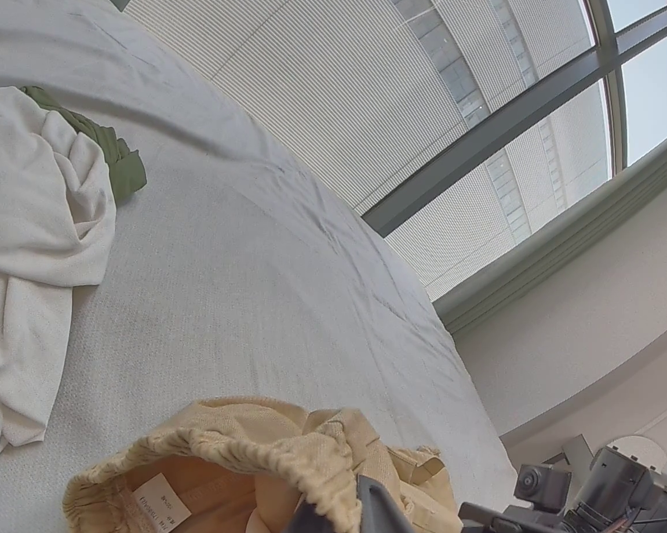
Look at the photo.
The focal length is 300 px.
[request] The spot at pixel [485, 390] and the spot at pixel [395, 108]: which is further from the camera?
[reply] The spot at pixel [485, 390]
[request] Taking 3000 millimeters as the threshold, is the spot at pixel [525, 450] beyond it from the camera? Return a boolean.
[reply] False
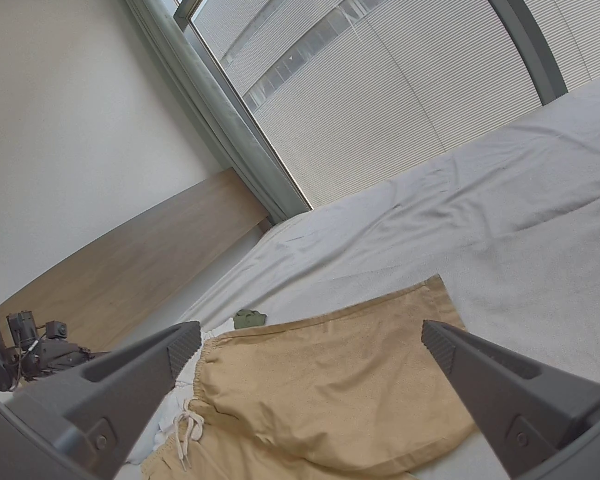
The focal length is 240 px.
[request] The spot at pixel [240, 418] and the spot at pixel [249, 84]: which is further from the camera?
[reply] The spot at pixel [249, 84]
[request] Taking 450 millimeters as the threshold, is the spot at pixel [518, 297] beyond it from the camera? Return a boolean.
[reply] False
